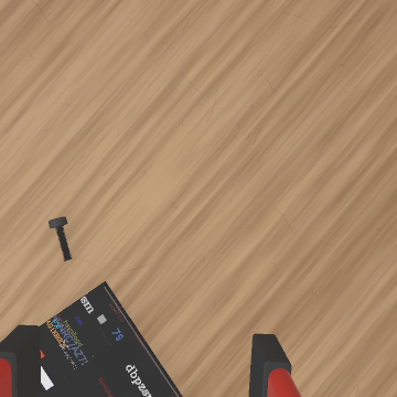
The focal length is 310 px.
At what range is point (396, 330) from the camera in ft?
0.710

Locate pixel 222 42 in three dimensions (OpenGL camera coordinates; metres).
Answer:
(0.016, 0.107, -0.217)

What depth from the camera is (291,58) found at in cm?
21.9

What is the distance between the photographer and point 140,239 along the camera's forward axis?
21.0 centimetres

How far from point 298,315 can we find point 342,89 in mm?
156

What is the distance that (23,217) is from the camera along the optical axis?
0.206 meters

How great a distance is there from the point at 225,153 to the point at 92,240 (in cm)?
10.8

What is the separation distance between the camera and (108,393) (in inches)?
7.68

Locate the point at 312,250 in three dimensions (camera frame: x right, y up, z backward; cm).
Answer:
(7.6, -3.5, -21.5)

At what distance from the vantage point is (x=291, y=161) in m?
0.217

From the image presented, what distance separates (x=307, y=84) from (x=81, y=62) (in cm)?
15.6

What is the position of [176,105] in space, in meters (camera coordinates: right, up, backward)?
(-0.015, 0.064, -0.214)

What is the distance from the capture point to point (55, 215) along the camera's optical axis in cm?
20.7

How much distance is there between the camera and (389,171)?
0.220 metres

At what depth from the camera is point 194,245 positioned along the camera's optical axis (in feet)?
0.694

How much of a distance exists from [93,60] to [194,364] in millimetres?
217
